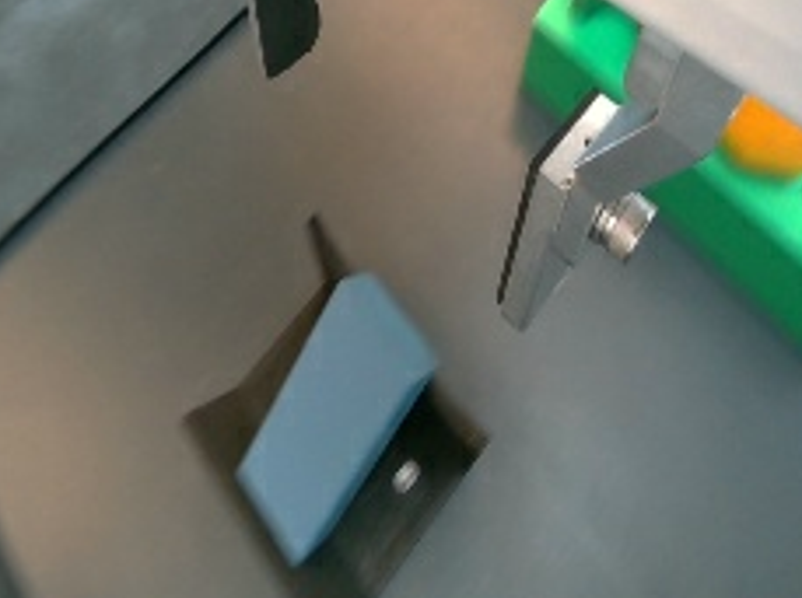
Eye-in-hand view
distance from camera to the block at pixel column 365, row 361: 25 centimeters
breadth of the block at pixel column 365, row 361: 5 centimeters
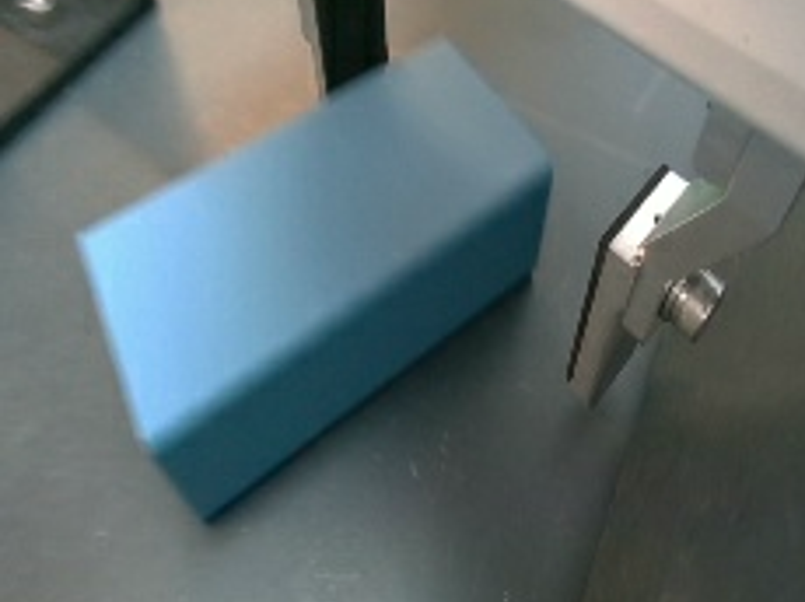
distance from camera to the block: 11 centimeters
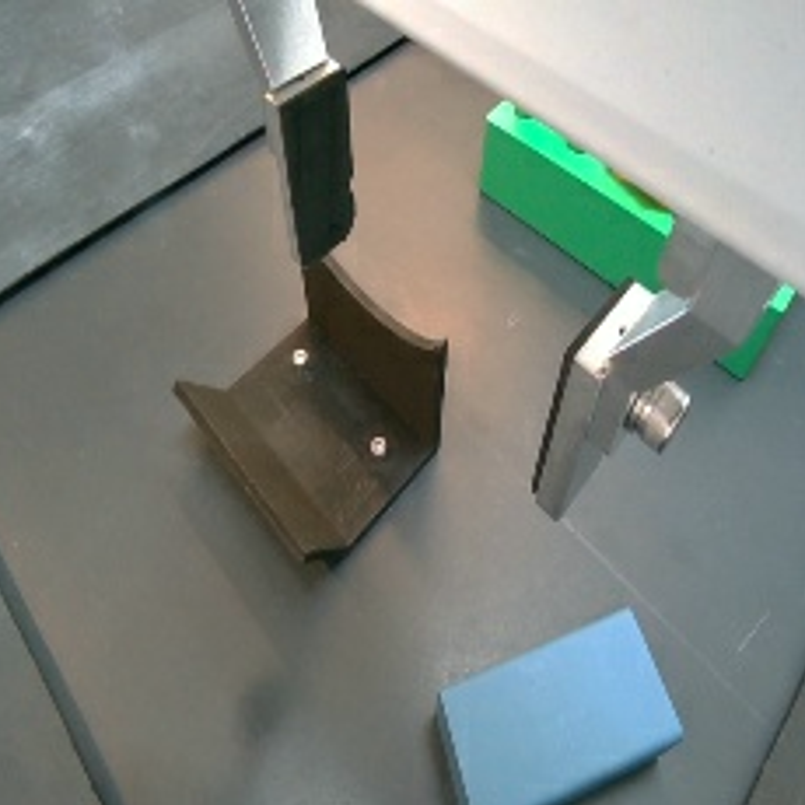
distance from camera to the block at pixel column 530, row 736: 24 centimeters
